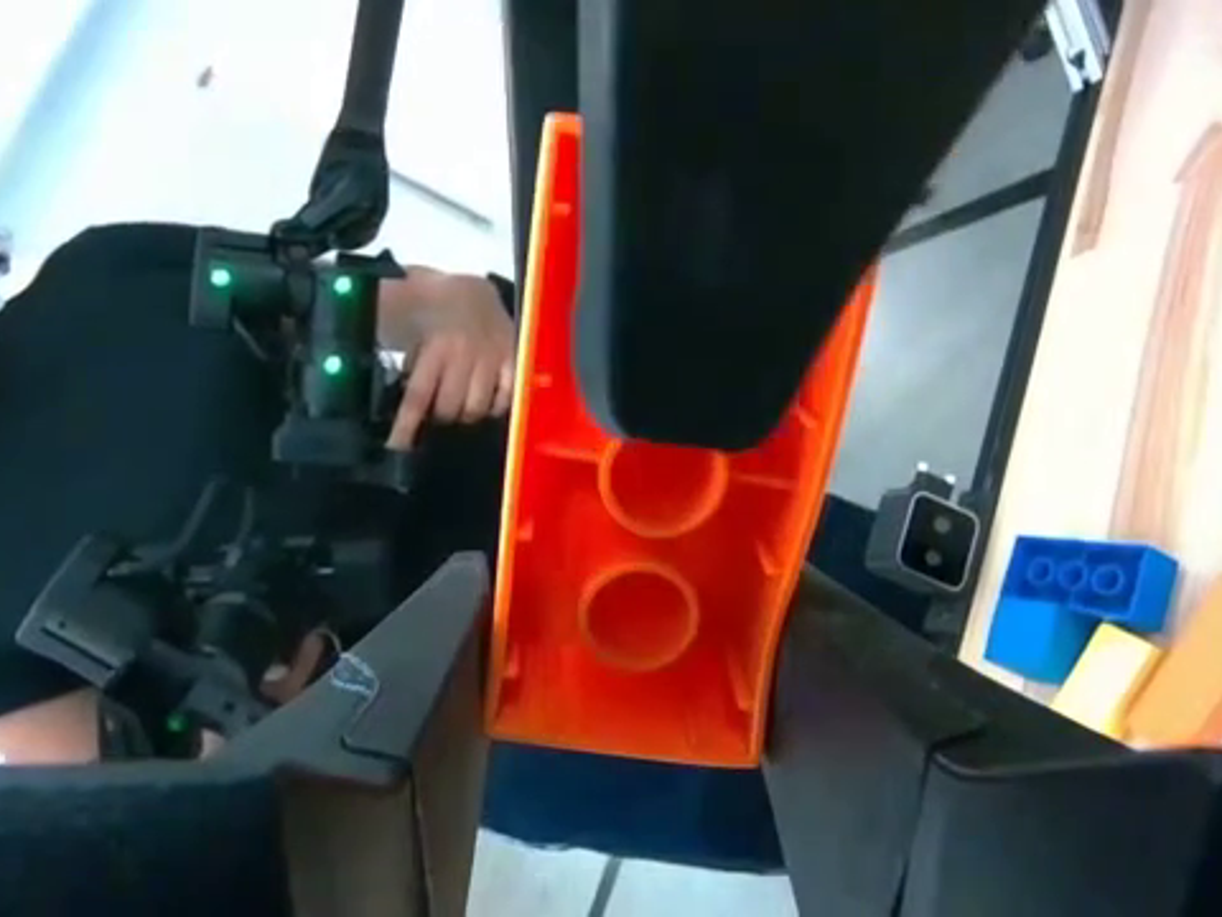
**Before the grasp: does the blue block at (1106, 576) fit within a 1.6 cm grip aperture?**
no

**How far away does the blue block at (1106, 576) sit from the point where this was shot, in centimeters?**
35.0

